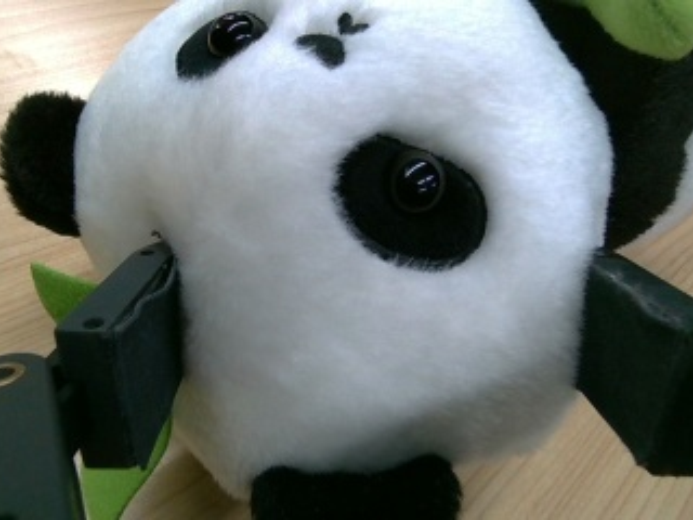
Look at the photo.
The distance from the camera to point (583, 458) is 0.16 m.
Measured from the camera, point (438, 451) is 0.08 m away.
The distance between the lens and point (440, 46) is 0.07 m.
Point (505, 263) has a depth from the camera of 0.08 m.
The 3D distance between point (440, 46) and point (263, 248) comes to 0.04 m.
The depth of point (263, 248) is 0.08 m.
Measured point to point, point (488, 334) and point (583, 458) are 0.11 m apart.
